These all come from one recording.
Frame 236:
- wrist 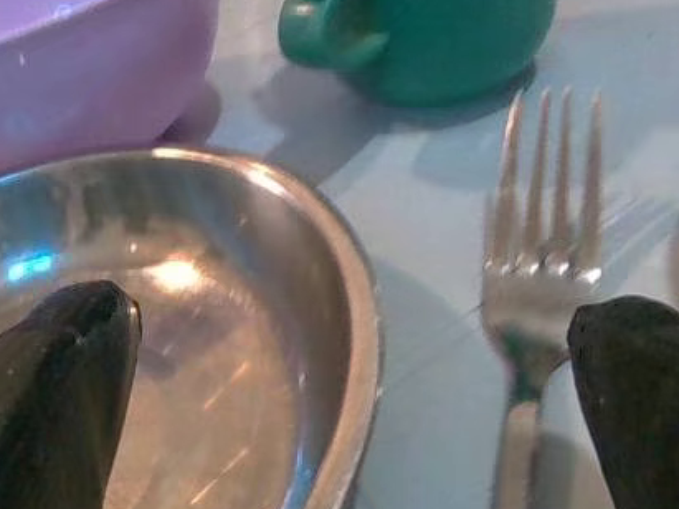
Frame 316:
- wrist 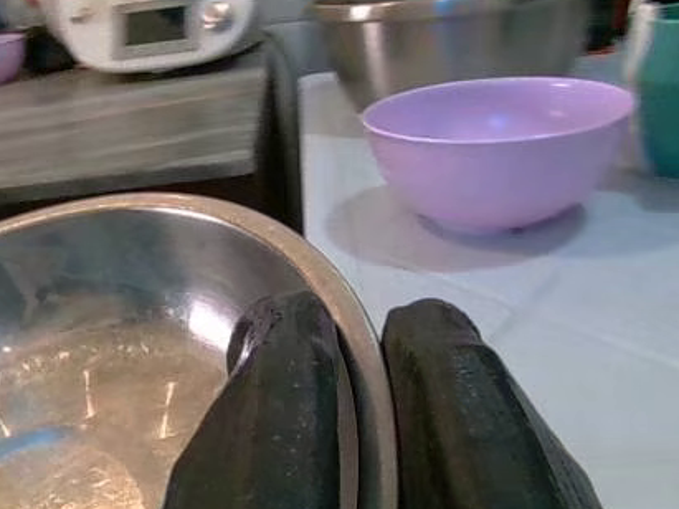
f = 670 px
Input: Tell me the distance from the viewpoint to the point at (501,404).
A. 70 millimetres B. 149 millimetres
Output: A
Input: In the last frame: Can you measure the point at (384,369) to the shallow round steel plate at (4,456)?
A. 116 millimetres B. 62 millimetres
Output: A
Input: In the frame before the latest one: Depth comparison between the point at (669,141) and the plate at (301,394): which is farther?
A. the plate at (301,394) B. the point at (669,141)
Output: B
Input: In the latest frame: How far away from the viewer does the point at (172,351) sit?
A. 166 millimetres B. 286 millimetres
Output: A
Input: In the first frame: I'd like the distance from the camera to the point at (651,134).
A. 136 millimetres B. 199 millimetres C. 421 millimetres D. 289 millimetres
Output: B
